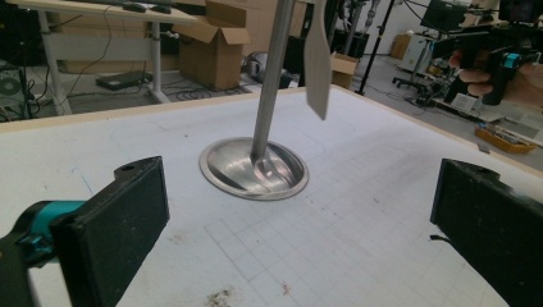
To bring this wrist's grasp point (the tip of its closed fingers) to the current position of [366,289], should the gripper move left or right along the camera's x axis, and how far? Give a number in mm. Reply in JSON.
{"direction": "right", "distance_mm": 74}

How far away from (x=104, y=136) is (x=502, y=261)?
0.425m

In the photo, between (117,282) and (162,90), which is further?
(162,90)

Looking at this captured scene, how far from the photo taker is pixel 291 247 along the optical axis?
26.8cm

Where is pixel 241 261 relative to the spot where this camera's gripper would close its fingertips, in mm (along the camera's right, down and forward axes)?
(-36, 89, 131)

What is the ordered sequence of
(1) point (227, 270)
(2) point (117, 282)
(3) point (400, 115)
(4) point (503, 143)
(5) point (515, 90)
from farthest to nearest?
1. (4) point (503, 143)
2. (3) point (400, 115)
3. (5) point (515, 90)
4. (1) point (227, 270)
5. (2) point (117, 282)

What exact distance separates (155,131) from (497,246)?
0.425m

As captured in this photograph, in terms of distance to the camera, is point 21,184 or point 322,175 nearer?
point 21,184

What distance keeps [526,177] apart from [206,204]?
0.617 metres

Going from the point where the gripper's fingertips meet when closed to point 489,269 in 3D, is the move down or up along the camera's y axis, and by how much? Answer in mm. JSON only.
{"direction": "down", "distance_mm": 20}

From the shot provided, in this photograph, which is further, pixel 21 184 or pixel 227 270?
pixel 21 184

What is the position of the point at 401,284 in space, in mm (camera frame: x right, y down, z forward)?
(121, 122, 254)

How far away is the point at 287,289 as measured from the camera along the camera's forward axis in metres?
0.228

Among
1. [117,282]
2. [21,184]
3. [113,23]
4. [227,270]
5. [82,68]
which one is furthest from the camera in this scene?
[82,68]

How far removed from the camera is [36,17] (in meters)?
1.518

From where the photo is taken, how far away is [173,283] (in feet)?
0.700

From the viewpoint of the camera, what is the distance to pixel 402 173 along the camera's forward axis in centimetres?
44.8

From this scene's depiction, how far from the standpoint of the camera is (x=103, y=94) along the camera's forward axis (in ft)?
6.316

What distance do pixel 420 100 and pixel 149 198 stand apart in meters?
3.888

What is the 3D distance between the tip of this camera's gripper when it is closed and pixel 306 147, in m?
0.356

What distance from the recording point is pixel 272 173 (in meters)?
0.365

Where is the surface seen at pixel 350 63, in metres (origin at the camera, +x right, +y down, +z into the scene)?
(0.809, -0.906, 2.801)

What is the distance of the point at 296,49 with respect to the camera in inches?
130.90

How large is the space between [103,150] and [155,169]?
32.2cm

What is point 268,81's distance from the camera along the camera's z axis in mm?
315

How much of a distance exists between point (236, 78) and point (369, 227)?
2.327 m

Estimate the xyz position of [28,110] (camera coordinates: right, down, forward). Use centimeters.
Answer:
(-122.3, -21.3, 139.1)
